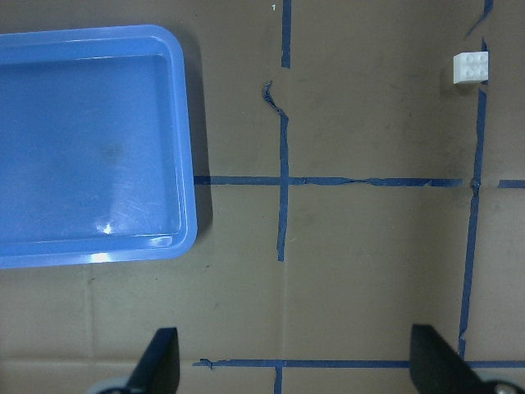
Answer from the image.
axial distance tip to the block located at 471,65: 0.295 meters
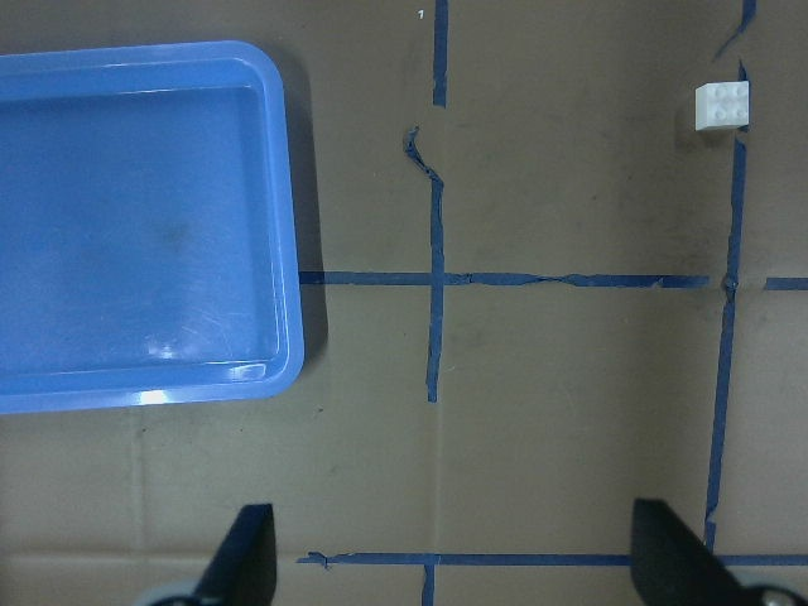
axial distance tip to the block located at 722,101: 0.298 meters
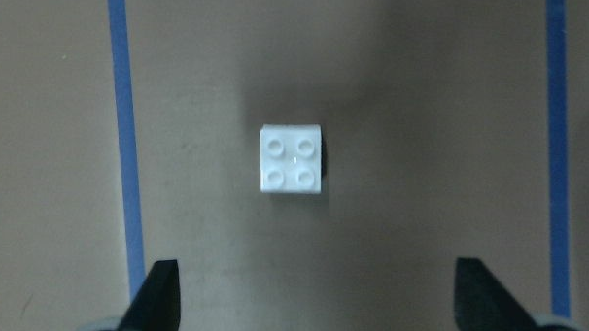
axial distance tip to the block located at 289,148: 0.079 meters
